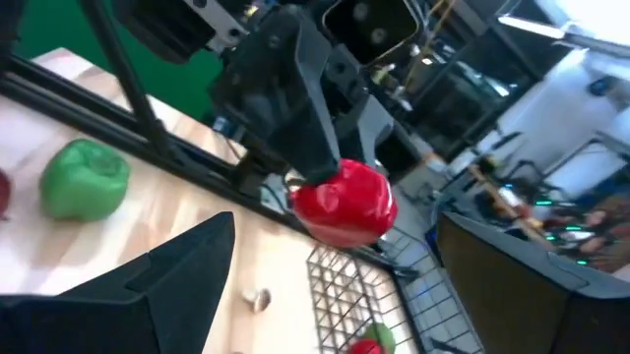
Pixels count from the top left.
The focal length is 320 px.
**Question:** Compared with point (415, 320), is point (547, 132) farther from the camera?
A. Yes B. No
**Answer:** A. Yes

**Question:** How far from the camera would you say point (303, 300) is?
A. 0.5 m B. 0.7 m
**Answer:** A. 0.5 m

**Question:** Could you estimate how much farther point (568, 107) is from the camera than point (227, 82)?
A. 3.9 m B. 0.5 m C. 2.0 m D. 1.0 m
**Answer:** A. 3.9 m

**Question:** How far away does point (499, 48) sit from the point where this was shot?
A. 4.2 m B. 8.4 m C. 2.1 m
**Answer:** A. 4.2 m

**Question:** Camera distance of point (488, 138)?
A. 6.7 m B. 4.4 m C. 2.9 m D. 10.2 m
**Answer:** B. 4.4 m

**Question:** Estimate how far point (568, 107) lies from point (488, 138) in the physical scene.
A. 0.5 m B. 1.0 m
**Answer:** B. 1.0 m

